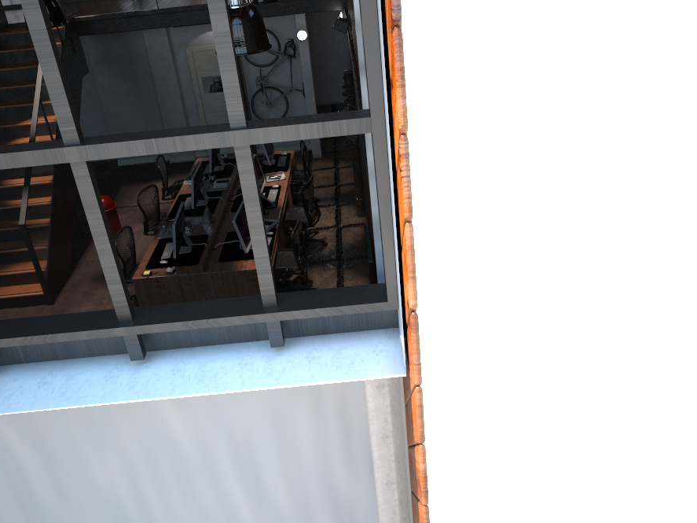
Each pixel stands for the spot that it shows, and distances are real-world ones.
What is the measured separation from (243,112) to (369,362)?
116 centimetres

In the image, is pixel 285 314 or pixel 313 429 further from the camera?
pixel 313 429

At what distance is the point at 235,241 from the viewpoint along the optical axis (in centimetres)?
920

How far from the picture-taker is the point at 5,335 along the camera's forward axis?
2.98 metres

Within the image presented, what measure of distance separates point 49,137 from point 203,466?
26.0 feet

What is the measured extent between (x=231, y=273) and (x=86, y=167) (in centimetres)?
612

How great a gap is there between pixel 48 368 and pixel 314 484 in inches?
63.9

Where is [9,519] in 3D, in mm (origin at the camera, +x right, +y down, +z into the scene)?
(-1945, 1480, 4046)

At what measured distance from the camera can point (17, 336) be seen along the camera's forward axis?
9.72 ft

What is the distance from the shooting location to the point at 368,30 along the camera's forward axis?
237 centimetres

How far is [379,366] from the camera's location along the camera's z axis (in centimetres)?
294

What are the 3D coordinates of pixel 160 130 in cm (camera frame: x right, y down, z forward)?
(-71, -49, 264)

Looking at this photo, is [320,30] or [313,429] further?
[320,30]

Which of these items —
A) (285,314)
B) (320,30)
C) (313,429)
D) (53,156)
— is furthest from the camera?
(320,30)

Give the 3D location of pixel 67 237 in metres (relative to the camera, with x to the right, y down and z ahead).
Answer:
(-4.25, -0.37, 10.56)

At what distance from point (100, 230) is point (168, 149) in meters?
0.47

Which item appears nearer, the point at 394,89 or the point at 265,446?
the point at 394,89

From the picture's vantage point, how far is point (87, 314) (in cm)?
306

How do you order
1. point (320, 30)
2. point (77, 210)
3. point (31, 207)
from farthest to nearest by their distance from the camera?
point (320, 30)
point (77, 210)
point (31, 207)

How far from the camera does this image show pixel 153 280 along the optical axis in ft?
28.8

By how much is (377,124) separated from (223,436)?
6.75 feet

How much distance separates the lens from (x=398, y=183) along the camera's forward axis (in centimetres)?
236

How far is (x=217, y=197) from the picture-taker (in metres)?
10.8
